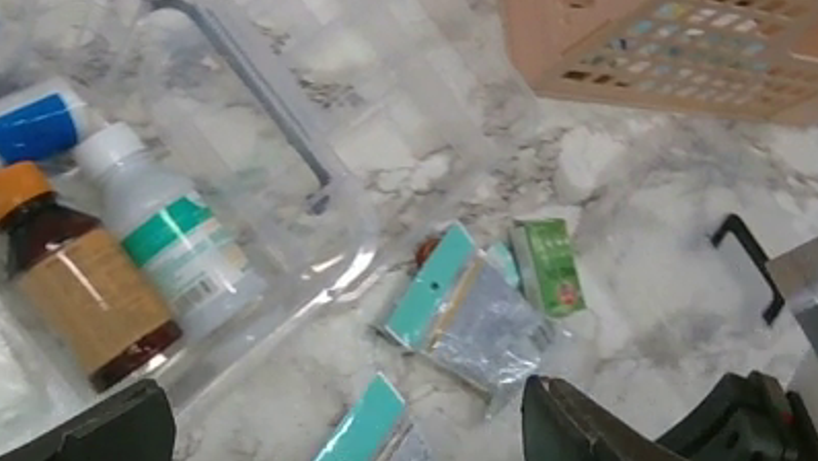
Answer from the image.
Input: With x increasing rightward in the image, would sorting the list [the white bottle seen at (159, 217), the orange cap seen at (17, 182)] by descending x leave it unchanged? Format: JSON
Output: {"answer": "yes"}
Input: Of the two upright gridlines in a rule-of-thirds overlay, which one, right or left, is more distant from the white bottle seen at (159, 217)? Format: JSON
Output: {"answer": "right"}
